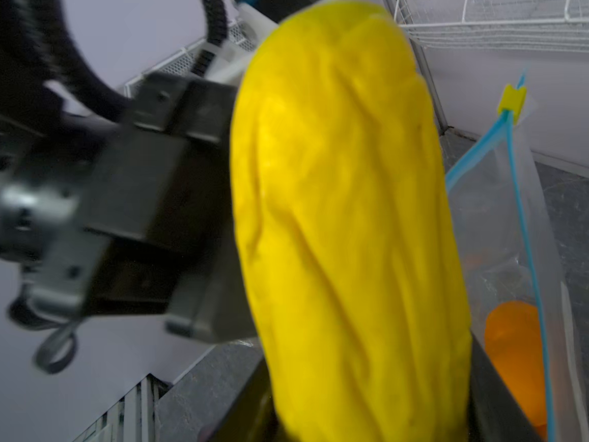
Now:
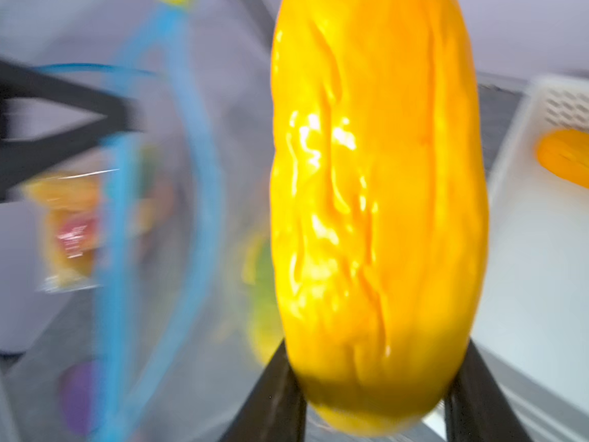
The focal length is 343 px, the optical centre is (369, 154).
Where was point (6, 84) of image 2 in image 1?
moved
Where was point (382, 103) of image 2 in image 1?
moved
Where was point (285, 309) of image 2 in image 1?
moved
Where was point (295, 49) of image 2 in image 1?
moved
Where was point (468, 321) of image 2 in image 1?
moved
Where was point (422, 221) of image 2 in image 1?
moved
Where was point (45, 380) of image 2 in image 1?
[183, 427]
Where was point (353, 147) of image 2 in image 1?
moved
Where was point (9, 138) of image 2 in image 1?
moved
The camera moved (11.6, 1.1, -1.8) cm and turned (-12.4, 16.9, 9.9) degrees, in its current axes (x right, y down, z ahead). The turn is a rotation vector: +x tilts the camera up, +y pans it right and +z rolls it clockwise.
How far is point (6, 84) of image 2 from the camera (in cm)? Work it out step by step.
Match in image 1: it moved, so can't triangulate
Depth ~ 16.4 cm
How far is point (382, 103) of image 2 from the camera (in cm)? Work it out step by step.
Match in image 1: it moved, so can't triangulate
Depth ~ 6.5 cm
